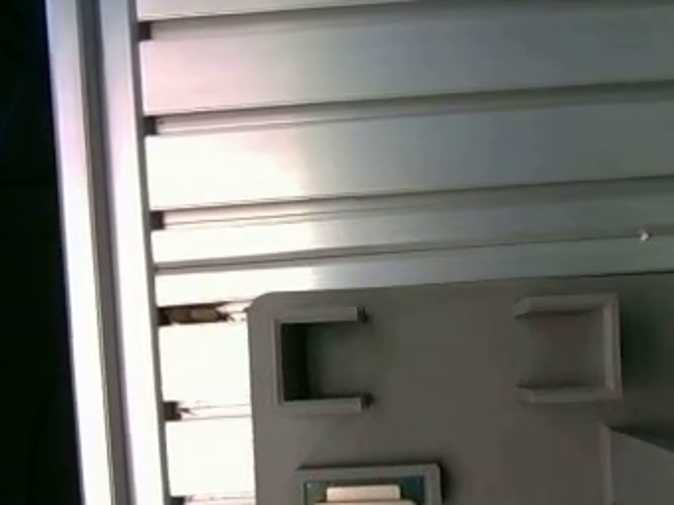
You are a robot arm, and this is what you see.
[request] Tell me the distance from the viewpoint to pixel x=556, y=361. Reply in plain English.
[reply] I'd say 31 centimeters.
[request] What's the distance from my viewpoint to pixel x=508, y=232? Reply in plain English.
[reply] 32 centimeters from the camera.
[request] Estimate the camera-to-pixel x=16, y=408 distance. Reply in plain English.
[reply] Roughly 117 centimeters.
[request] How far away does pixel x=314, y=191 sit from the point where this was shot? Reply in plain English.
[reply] Roughly 33 centimeters from the viewpoint.
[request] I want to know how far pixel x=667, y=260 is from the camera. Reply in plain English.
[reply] Approximately 32 centimeters.
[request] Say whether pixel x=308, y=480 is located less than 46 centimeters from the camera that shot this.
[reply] Yes.
